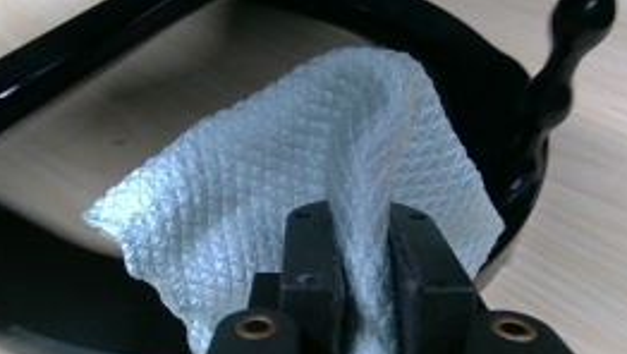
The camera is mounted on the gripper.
| the white textured cloth at (300, 159) range from camera | 114 mm |
| the white textured cloth at (300, 159) → the spot at pixel (379, 288) length | 39 mm |
| the spot at pixel (379, 288) camera distance | 85 mm |
